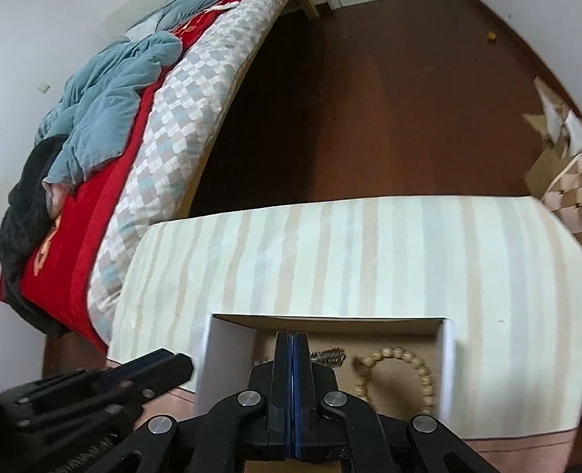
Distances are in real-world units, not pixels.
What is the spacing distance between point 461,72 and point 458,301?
1136mm

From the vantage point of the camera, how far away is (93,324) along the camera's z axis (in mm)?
386

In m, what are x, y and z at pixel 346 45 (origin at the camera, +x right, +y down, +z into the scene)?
(0.285, -1.013, 1.246)

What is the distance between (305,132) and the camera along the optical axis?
1040 millimetres

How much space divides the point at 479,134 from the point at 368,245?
2.603 feet

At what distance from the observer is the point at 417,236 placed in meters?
0.244

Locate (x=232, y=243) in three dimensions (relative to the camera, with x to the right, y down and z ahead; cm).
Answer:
(-7.0, 0.7, 33.8)

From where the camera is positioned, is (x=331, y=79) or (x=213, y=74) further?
(x=331, y=79)

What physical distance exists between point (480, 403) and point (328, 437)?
18.5 centimetres

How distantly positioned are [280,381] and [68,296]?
1.653 feet

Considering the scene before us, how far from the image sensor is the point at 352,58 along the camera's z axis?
116.6 centimetres

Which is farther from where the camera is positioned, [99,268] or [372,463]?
[99,268]

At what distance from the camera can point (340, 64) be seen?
3.861ft

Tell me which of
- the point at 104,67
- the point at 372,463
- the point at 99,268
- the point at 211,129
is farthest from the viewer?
the point at 104,67

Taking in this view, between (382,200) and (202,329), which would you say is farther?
(202,329)

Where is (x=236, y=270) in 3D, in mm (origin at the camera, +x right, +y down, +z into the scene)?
(-61, 37, 316)

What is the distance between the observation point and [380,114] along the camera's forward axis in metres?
0.932

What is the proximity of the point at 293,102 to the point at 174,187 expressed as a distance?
85.6cm

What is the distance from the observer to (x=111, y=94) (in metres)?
0.555

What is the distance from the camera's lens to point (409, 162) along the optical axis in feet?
2.620

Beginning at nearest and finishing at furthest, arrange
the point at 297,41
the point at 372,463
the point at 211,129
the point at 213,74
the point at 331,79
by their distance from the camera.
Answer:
the point at 372,463
the point at 211,129
the point at 213,74
the point at 331,79
the point at 297,41

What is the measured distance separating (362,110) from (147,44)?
0.783m

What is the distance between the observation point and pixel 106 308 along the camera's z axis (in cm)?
39.1
